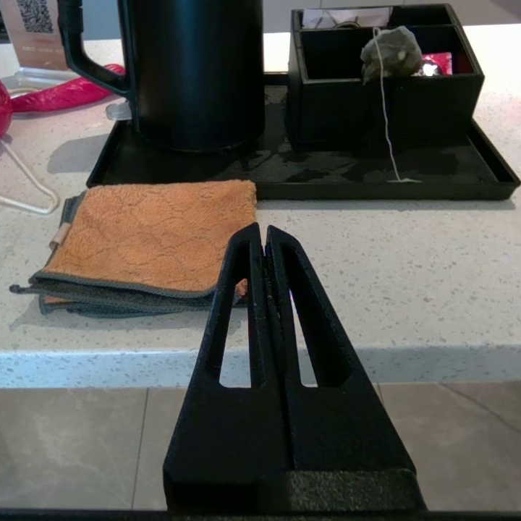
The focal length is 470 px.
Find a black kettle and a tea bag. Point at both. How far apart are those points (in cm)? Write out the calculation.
Black kettle: at (191, 84), depth ≈ 41.4 cm
Tea bag: at (394, 45), depth ≈ 40.2 cm
Gap across the image ≈ 17.8 cm
Depth gap = 41.4 - 40.2 = 1.2 cm
Total distance = √(gap across the image² + depth gap²) = √(17.8² + 1.2²) = 17.8 cm
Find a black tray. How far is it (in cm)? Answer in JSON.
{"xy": [462, 171], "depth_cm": 41.6}
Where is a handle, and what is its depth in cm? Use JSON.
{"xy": [114, 82], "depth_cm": 44.9}
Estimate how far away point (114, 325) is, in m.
0.307
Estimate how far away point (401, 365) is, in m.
0.294
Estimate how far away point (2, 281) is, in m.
0.341
